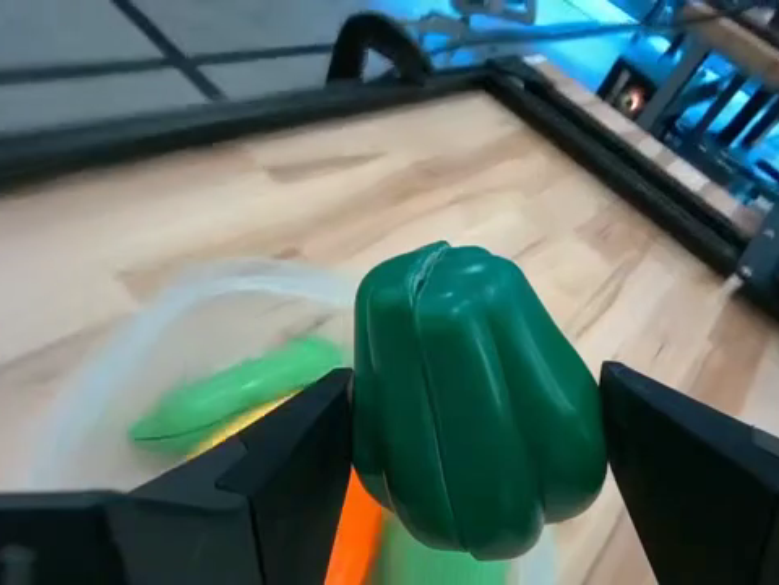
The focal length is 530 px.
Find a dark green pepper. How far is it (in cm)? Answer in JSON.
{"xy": [479, 455], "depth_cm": 8.4}
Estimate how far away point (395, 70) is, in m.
0.48
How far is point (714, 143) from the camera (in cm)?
272.2
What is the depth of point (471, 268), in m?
0.09
